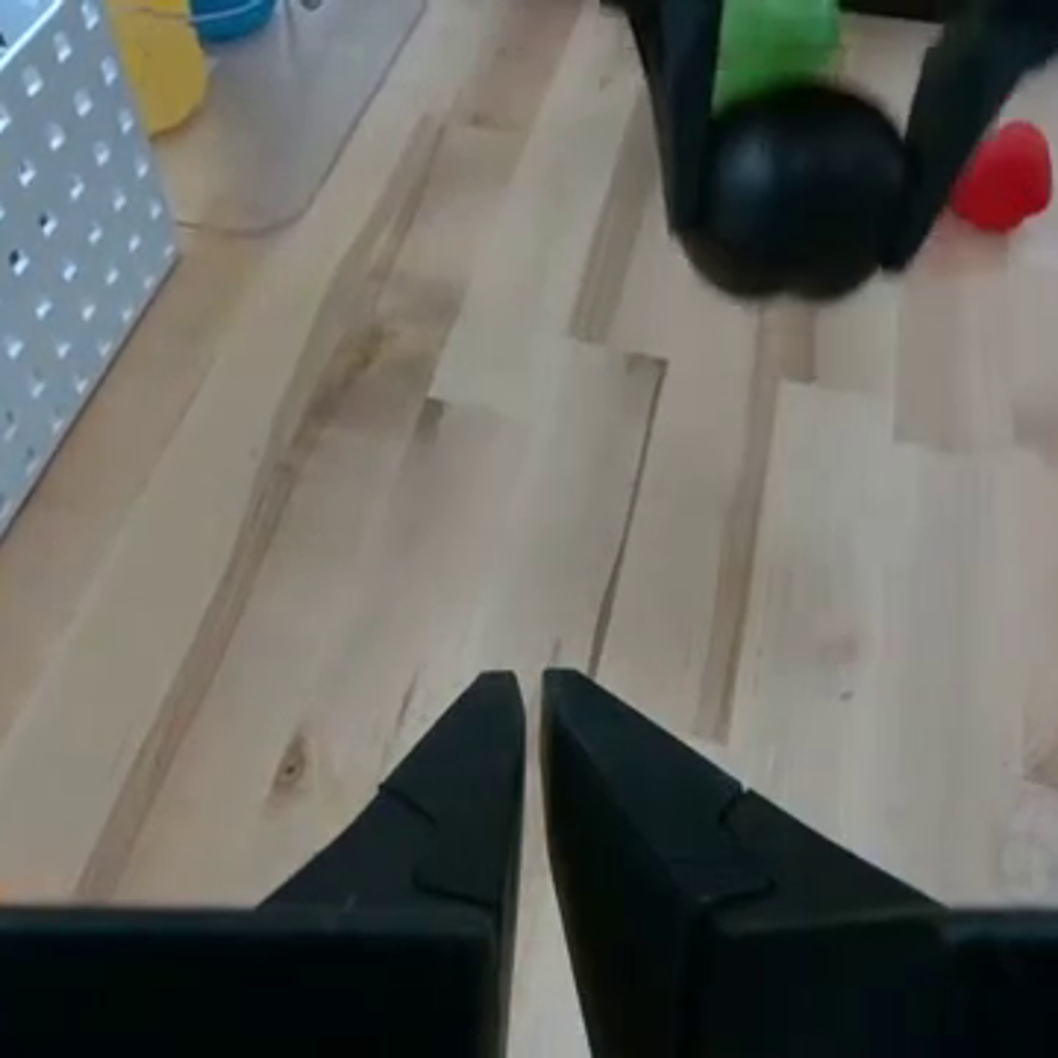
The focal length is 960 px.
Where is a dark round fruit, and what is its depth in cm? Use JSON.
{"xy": [803, 189], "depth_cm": 22.0}
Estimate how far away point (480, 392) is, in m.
0.373
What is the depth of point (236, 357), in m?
0.386
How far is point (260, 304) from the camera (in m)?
0.402
